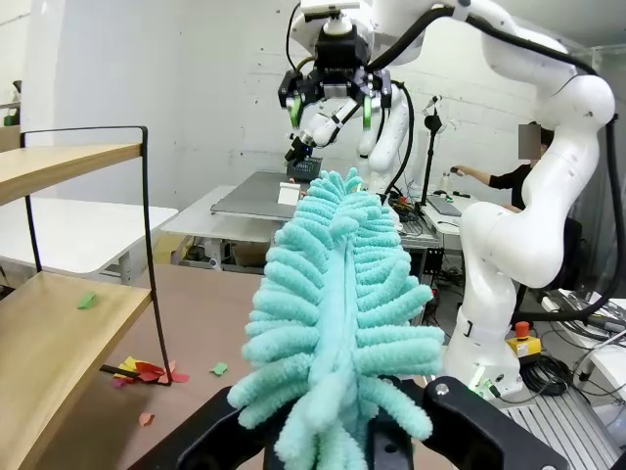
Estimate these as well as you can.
the green scrap at (86, 301) depth value (m) = 0.36
range offset the point at (467, 53) behind the point at (189, 245) (m) = 0.41
which farther the point at (205, 161) vs the point at (151, 176) = point at (205, 161)
camera range to the point at (509, 363) (m) = 0.66
